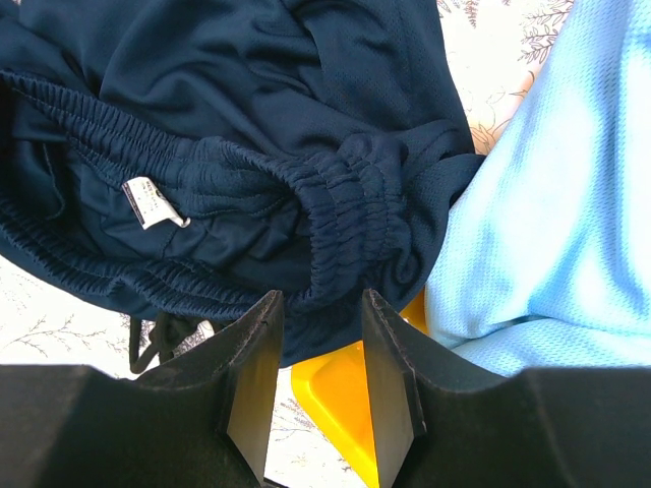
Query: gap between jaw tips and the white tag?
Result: Something like 14.3 cm.
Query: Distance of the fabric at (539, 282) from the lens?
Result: 16.3 cm or so.
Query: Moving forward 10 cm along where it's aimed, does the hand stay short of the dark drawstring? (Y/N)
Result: N
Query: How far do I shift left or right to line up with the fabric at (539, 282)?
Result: Roughly 8.9 cm to the right.
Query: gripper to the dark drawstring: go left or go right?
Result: The dark drawstring? left.
